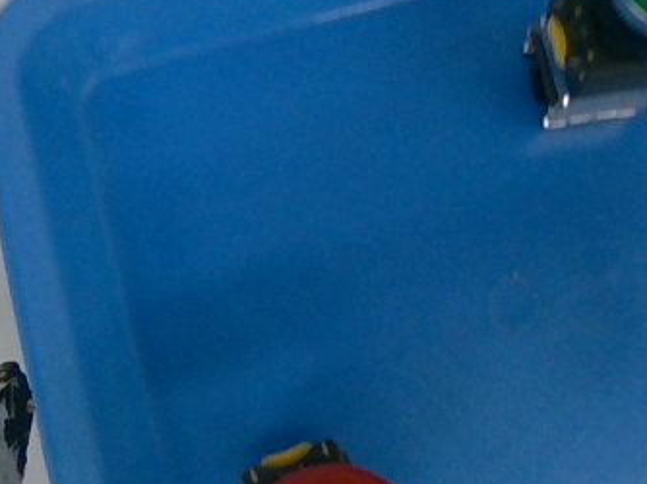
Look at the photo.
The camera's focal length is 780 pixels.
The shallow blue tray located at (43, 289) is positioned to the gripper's left.
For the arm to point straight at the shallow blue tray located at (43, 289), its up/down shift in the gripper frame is 5 centimeters down.
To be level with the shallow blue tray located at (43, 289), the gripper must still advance 10 centimeters.
